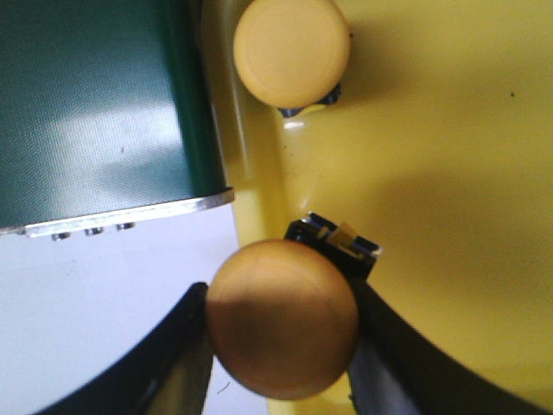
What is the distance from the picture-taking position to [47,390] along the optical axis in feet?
0.870

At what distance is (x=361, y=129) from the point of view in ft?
0.708

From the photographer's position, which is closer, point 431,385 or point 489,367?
point 431,385

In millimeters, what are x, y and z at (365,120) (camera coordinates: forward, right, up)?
(215, 46, 39)

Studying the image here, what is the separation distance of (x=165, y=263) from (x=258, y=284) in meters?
0.161

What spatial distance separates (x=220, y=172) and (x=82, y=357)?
0.169m

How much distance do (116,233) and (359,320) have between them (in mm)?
185

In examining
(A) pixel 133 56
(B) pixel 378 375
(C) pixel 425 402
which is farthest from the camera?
(A) pixel 133 56

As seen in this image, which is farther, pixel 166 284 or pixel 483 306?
pixel 166 284

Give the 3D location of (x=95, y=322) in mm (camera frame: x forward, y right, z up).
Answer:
(254, -106, -74)

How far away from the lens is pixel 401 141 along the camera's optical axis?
21.5 cm

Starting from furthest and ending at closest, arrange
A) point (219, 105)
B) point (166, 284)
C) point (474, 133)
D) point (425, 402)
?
1. point (166, 284)
2. point (474, 133)
3. point (219, 105)
4. point (425, 402)

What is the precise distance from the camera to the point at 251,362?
3.72 inches

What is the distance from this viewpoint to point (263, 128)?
20.8 cm

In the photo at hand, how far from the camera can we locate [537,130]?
8.15 inches

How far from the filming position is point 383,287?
9.01 inches

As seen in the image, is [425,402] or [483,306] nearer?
[425,402]

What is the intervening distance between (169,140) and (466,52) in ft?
0.480

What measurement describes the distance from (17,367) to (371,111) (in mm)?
260

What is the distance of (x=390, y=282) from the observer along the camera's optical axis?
0.747ft

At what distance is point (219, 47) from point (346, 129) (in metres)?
0.074

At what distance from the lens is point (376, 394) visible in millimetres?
85

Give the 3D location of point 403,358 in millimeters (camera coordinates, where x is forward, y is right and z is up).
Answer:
(76, 23, -28)
